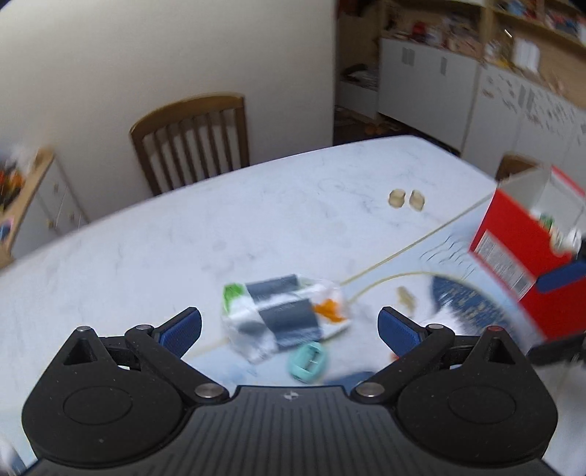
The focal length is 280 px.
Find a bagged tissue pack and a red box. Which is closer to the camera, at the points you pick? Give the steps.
Bagged tissue pack: at (271, 316), depth ≈ 23.0 cm
Red box: at (511, 243), depth ≈ 25.3 cm
Comparison: 23.0 < 25.3
Answer: bagged tissue pack
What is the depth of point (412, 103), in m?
2.020
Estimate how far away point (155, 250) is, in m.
0.350
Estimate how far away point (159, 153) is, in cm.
90.5
